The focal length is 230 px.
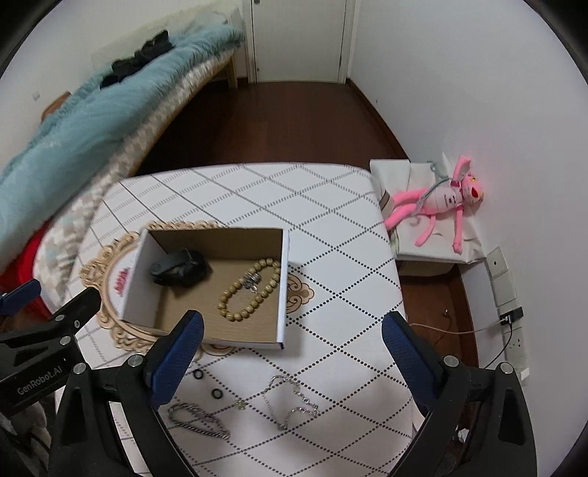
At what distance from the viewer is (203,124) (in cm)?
126.7

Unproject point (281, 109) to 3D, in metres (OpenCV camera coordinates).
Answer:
(-0.073, -0.963, 1.350)

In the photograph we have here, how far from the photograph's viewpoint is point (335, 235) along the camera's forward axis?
0.317 metres

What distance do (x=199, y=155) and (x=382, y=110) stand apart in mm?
1160

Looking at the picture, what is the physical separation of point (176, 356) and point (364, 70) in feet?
6.513

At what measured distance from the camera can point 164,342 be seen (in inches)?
2.93

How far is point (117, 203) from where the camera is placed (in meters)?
0.353

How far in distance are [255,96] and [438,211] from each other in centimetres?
159.6

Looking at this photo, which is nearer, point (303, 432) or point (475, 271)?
point (303, 432)

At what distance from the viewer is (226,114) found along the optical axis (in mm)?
1330

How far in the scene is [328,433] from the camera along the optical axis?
7.39 inches

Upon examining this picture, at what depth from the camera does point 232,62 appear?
1.393m

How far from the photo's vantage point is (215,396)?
207 mm

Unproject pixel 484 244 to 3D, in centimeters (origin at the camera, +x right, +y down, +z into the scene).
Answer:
(61.4, -1.5, 53.0)

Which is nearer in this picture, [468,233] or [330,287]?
[330,287]

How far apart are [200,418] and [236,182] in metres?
0.357

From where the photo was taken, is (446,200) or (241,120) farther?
(241,120)

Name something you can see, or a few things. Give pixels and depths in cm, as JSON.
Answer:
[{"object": "table", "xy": [331, 257], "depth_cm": 29.9}, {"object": "cardboard box", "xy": [281, 294], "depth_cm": 20.0}, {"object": "small silver charm", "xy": [252, 283], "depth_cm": 27.4}]
